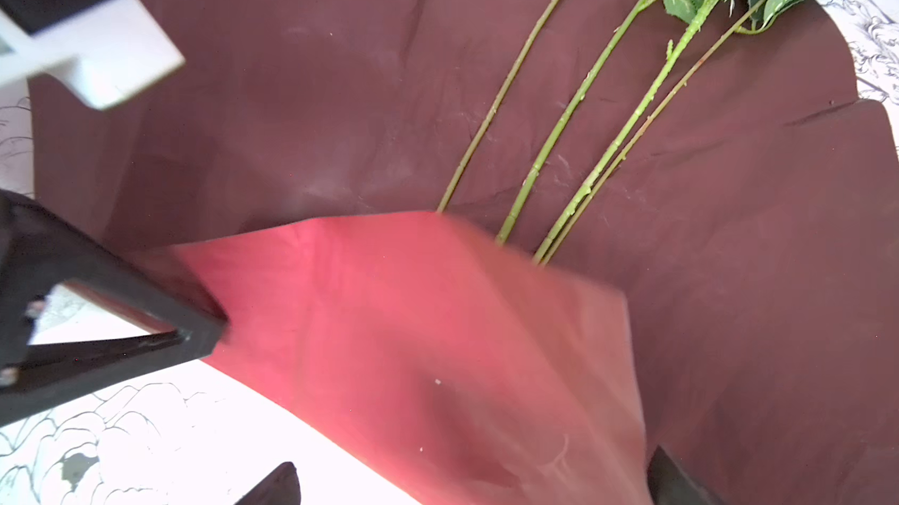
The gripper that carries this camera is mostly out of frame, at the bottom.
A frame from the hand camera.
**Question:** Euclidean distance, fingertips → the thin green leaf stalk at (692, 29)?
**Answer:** The thin green leaf stalk at (692, 29) is 0.314 m away.

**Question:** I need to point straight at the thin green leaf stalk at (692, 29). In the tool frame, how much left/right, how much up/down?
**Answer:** Aligning the claw with the thin green leaf stalk at (692, 29) in the tool frame takes 0.160 m to the right and 0.120 m up.

